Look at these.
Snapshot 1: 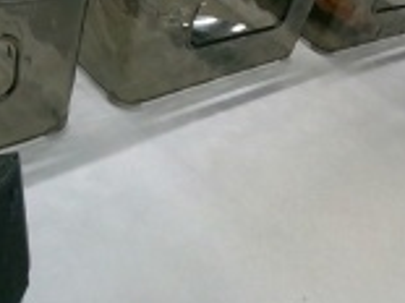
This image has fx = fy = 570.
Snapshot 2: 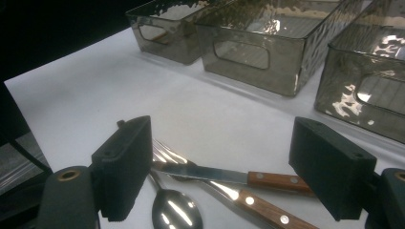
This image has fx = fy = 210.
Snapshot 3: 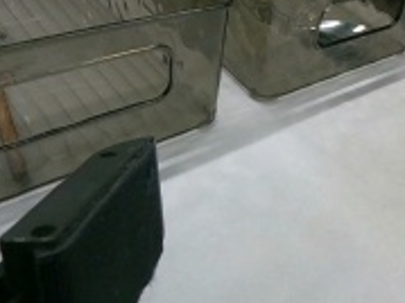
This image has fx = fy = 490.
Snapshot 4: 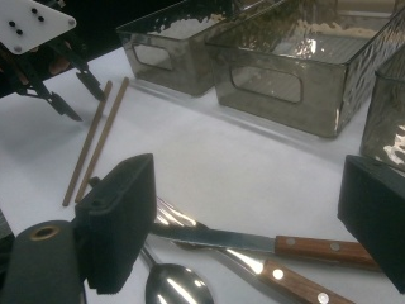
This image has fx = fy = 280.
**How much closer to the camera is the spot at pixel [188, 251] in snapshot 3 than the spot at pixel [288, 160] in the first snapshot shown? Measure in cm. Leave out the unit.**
8.5

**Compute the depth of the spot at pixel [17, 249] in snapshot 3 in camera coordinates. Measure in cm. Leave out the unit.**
6.9

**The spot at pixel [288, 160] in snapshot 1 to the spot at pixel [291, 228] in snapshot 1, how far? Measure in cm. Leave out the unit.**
5.0

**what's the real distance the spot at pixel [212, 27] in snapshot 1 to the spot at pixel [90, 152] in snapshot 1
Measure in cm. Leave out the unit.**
11.1

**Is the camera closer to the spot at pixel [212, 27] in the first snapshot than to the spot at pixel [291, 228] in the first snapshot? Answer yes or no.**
no

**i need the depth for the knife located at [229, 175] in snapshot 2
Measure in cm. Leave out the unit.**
18.3

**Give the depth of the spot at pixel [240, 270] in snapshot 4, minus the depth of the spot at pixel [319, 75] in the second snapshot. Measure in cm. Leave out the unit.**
-9.6

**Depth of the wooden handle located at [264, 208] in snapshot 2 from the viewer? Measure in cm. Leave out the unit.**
15.4

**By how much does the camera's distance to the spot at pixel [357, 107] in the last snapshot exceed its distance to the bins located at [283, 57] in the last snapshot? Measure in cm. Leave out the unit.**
3.6

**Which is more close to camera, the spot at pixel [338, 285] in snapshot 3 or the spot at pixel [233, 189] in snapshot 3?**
spot at pixel [338, 285] in snapshot 3

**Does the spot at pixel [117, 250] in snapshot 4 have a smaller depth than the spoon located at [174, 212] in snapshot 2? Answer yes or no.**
yes

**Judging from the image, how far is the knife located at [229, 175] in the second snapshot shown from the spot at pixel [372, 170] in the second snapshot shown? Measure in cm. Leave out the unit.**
12.7

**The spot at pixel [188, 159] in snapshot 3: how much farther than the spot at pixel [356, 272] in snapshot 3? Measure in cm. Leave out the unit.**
4.7

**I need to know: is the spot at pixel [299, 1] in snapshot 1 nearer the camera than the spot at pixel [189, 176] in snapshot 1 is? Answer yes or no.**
no

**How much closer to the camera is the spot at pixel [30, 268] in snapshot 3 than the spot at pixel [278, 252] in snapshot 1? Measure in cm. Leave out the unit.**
18.5

